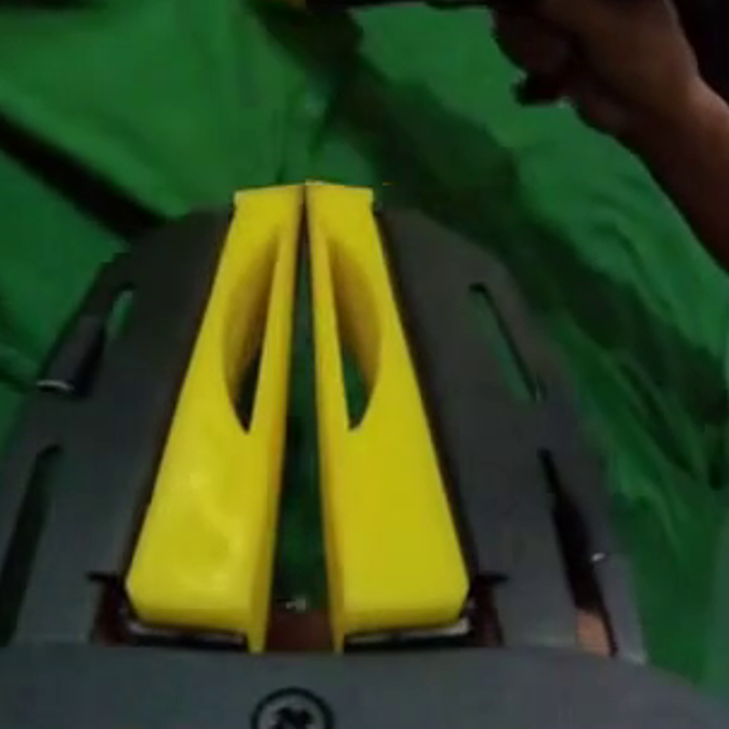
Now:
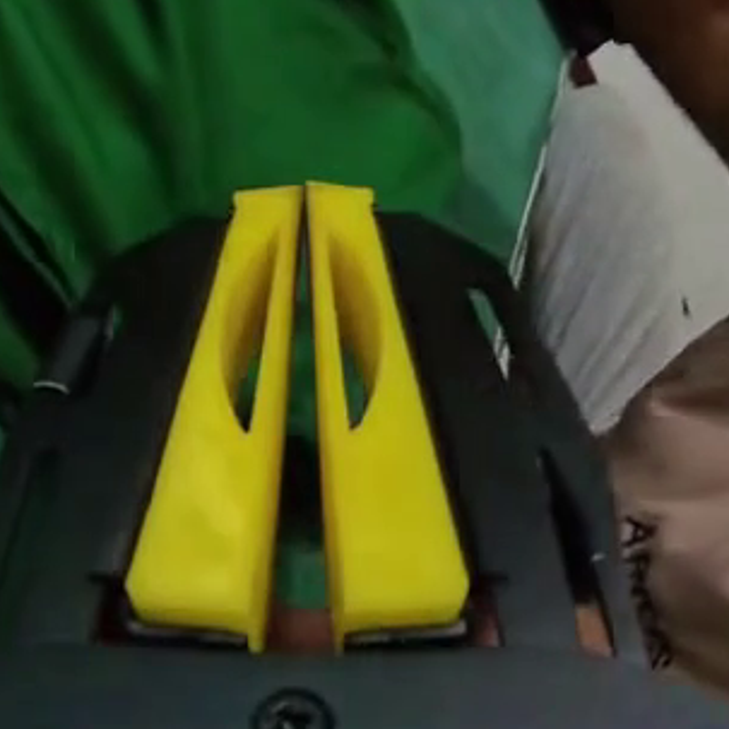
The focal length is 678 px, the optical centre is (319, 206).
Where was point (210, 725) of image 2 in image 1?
on the gripper
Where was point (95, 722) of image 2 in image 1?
on the gripper
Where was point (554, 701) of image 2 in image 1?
on the gripper
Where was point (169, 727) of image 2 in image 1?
on the gripper
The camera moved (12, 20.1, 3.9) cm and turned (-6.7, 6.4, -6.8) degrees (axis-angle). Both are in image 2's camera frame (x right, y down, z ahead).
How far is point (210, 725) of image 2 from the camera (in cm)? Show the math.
Match in image 1: it moves with the camera, so can't triangulate
Estimated depth ≈ 4.6 cm
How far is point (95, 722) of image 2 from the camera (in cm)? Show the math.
Match in image 1: it moves with the camera, so can't triangulate
Estimated depth ≈ 4.5 cm
